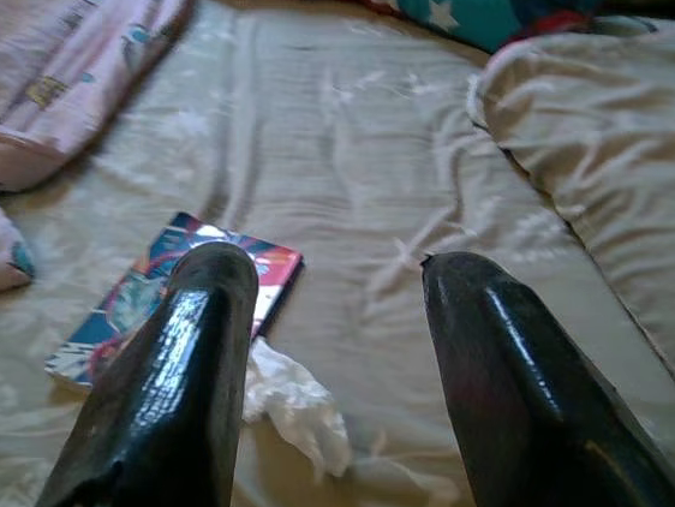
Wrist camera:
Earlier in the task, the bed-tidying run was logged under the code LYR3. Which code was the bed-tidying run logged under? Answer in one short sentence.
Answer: The bed-tidying run was logged under the code LYR3.
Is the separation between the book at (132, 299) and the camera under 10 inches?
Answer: No.
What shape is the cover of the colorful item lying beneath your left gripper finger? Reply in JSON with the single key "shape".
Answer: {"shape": "rectangular"}
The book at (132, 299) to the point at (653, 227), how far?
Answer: 19.7 inches.
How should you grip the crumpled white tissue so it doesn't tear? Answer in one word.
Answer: Gently
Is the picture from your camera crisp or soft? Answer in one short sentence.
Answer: The picture is rather soft and slightly blurry.
